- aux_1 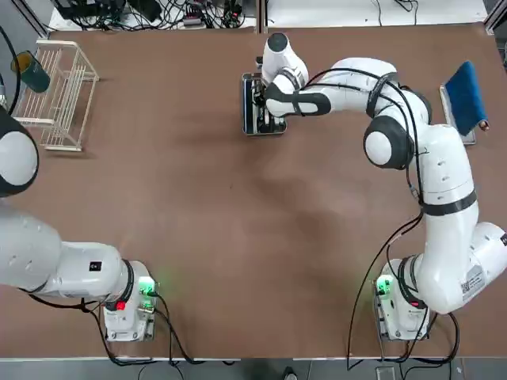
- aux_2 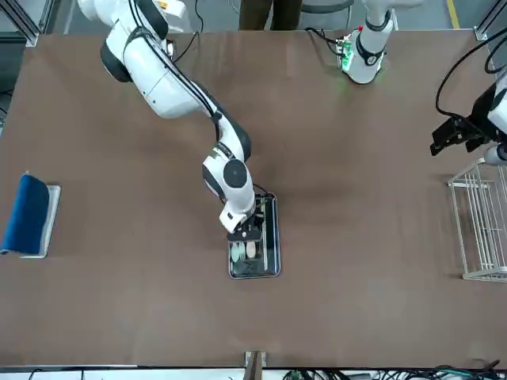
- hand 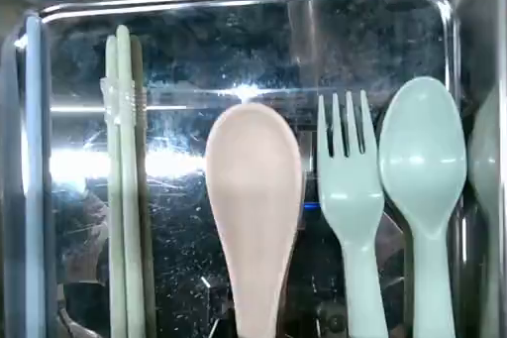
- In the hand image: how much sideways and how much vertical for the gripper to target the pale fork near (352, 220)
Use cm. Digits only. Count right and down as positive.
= [3, -5]
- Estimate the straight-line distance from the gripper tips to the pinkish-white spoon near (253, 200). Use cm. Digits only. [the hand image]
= 6
